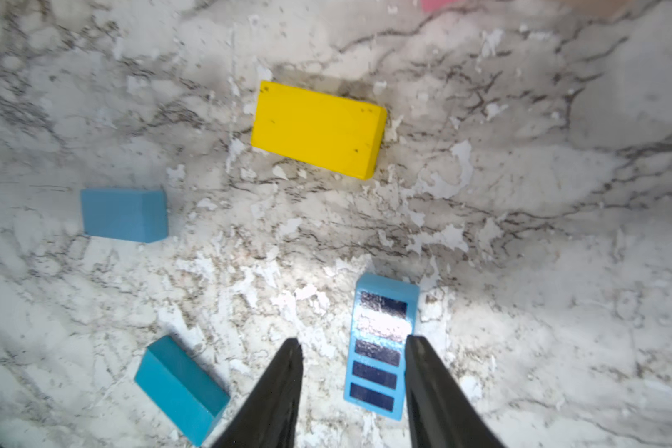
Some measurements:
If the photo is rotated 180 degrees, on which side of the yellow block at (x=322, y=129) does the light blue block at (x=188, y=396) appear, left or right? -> right
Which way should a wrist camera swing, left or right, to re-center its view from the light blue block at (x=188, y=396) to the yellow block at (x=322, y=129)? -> right
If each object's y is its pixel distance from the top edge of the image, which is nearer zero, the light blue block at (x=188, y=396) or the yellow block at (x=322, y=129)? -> the yellow block
